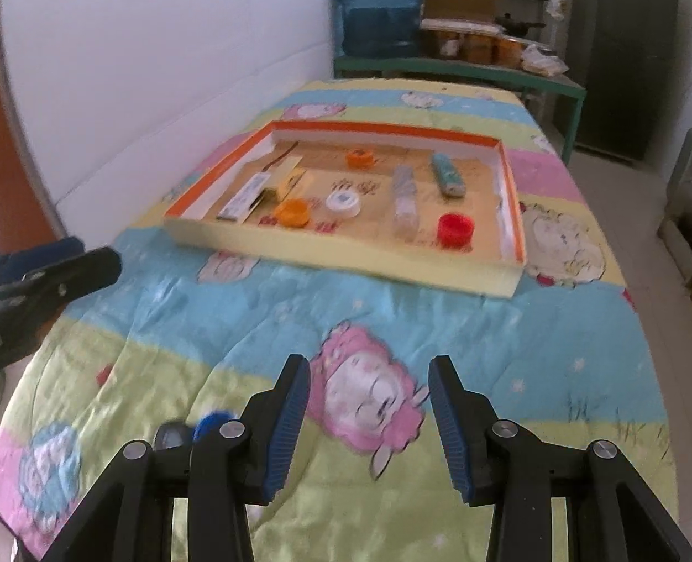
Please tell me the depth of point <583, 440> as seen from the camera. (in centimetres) 14.6 centimeters
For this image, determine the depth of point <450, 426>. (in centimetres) 8.5 centimeters
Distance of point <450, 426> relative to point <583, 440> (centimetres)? 13.5 centimeters
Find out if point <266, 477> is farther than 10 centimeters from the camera nope
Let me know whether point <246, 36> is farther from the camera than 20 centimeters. yep
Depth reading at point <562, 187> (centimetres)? 33.6 centimeters
